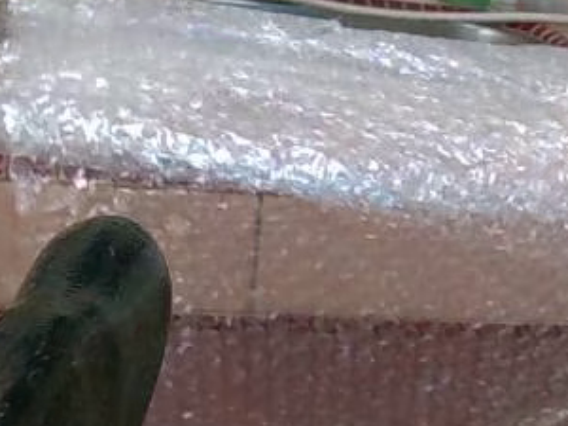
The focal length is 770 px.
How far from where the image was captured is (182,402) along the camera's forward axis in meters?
0.352

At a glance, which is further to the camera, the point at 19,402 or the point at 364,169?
the point at 364,169

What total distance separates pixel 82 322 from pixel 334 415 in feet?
1.014

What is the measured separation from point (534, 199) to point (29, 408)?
0.296 meters

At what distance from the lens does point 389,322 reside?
34.9 centimetres

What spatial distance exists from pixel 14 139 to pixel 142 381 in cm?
24.1

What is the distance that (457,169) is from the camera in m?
0.331

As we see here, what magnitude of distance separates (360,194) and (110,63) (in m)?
0.128

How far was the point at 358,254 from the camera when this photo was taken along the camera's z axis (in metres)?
0.332

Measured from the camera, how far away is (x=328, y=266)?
33.3 cm

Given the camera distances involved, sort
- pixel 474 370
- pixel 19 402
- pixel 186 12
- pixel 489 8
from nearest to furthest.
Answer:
1. pixel 19 402
2. pixel 474 370
3. pixel 186 12
4. pixel 489 8

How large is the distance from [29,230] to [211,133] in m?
0.081

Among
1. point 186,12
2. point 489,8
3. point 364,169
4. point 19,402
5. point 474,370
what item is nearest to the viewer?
point 19,402

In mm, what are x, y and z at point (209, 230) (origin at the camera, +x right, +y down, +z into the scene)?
(-30, 7, 322)

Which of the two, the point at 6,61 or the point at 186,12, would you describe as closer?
the point at 6,61

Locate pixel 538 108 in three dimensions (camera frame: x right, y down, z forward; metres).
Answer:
(0.127, -0.052, 0.373)

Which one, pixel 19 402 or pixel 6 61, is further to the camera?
pixel 6 61

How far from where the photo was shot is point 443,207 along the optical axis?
32.7cm

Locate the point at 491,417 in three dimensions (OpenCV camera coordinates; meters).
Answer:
(0.107, 0.106, 0.385)

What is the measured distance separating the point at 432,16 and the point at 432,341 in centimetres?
49.3

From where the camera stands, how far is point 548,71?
432mm

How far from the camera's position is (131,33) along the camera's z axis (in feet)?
1.271

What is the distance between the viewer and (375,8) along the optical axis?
774 mm
